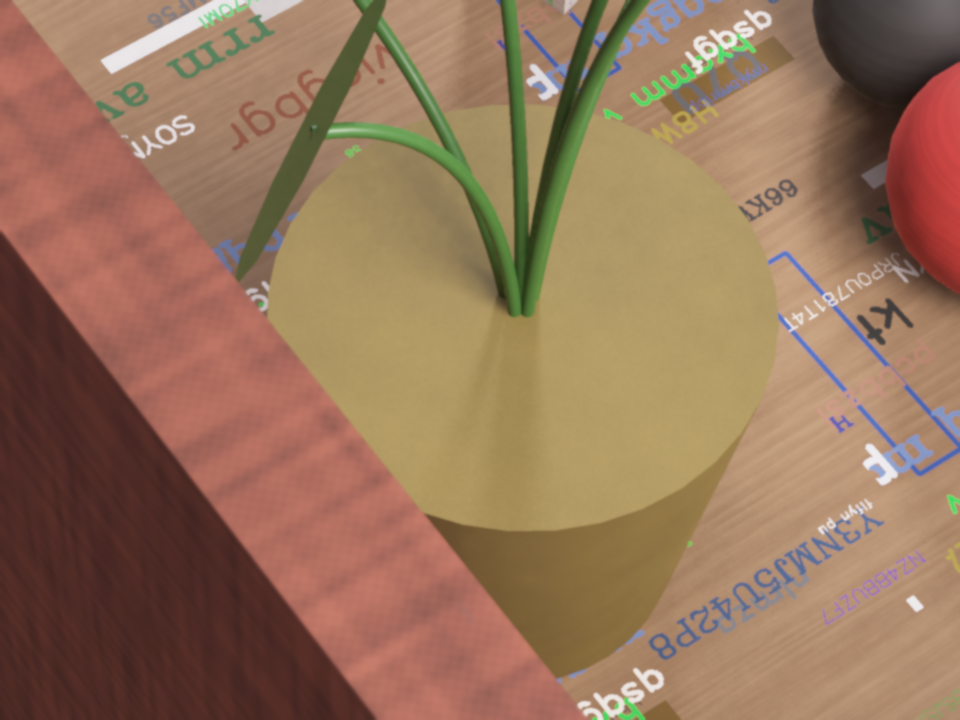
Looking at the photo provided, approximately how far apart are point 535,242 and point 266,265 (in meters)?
0.20

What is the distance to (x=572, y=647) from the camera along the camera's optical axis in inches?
41.58

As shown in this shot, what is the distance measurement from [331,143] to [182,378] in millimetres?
732

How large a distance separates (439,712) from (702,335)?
1.883 feet

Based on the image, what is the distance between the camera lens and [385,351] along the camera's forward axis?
992 mm

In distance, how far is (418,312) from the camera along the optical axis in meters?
1.00

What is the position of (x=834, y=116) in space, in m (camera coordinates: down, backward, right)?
(-0.078, -1.191, 0.113)

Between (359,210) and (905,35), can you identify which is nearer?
(359,210)

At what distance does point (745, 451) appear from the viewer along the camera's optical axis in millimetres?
1122

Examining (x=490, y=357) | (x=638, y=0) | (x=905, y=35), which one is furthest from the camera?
(x=905, y=35)

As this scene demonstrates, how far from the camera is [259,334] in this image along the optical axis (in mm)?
456

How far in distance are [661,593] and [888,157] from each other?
6.33 inches

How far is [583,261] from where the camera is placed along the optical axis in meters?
1.01

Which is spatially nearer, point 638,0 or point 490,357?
point 638,0

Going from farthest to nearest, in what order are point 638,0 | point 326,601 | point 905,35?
point 905,35
point 638,0
point 326,601

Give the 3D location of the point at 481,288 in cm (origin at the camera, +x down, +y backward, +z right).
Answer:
(-1.9, -100.3, 0.0)

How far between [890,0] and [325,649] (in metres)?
0.74

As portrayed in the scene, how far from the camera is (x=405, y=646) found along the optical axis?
43.3 cm

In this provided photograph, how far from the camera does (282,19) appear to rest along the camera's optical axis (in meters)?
1.21

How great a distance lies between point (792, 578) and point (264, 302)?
185mm

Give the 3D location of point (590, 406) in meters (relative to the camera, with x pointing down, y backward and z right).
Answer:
(0.012, -0.984, 0.029)

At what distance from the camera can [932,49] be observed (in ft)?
3.75
